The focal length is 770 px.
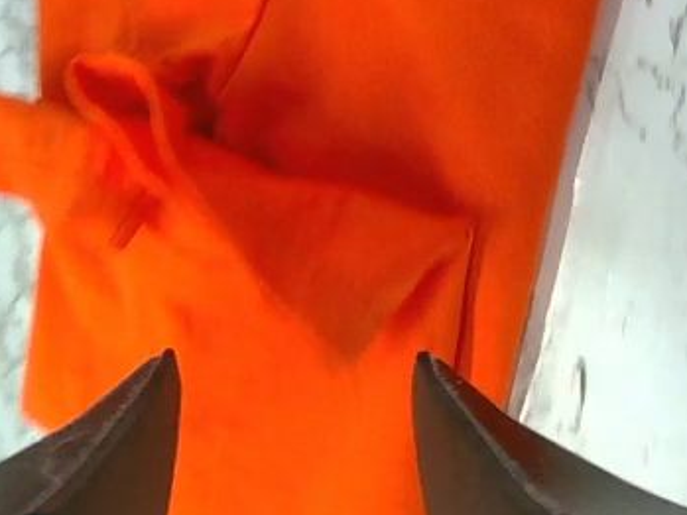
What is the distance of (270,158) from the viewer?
8.89 inches

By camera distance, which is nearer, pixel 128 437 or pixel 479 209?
pixel 128 437

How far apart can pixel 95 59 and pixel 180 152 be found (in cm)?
4.5

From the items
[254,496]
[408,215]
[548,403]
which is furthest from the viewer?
[254,496]

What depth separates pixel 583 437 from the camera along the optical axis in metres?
0.21

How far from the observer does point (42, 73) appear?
0.949 feet

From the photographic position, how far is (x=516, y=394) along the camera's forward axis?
0.719ft

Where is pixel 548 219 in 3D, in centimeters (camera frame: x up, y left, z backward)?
(1.0, -5.3, -20.2)

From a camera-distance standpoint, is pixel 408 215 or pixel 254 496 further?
pixel 254 496

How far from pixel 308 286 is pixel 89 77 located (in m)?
0.10

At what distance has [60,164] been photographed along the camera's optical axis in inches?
9.54

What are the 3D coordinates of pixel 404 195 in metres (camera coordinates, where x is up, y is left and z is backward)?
(0.016, -0.016, -0.206)

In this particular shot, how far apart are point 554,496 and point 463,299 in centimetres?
11.9

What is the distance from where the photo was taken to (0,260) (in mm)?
373

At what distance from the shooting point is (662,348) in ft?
0.63

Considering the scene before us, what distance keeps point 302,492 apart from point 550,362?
0.277 feet

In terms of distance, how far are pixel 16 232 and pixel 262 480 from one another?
0.19 meters

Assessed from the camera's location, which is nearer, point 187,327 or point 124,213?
point 124,213

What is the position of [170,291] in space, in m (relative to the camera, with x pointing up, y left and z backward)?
(-0.012, 0.059, -0.260)

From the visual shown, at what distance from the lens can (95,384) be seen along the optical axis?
310 millimetres

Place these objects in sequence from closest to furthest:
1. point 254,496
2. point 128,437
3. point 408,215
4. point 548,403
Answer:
1. point 128,437
2. point 408,215
3. point 548,403
4. point 254,496

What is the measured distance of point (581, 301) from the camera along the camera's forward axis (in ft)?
0.67

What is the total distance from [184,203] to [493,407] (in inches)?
4.71
